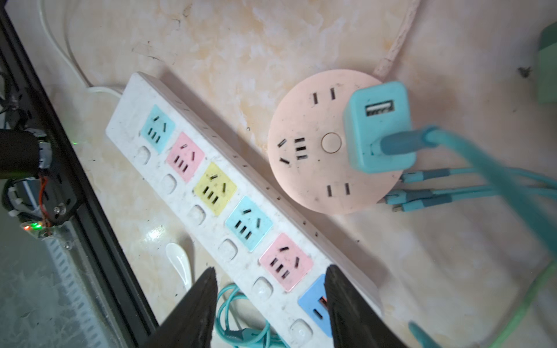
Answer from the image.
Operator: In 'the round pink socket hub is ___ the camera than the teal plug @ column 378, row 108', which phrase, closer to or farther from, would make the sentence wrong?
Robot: closer to
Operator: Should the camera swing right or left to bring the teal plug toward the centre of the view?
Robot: right
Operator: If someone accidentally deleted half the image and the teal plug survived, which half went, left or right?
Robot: left
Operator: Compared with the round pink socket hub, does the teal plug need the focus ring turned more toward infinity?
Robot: no
